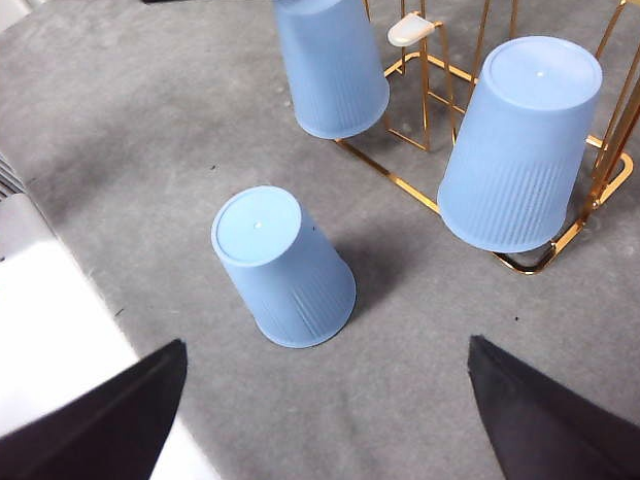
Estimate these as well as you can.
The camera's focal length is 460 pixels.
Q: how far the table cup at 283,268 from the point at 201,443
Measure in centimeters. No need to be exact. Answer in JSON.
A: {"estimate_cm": 15}
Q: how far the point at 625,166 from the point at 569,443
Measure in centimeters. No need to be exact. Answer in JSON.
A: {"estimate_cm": 34}
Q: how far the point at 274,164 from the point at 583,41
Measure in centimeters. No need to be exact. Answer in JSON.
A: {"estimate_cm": 30}
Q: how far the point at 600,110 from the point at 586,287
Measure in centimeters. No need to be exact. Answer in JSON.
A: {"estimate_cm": 16}
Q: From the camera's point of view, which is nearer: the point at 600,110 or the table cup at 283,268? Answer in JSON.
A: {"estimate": "table cup at 283,268"}
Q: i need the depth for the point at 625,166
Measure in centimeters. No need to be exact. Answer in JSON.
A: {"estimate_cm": 35}
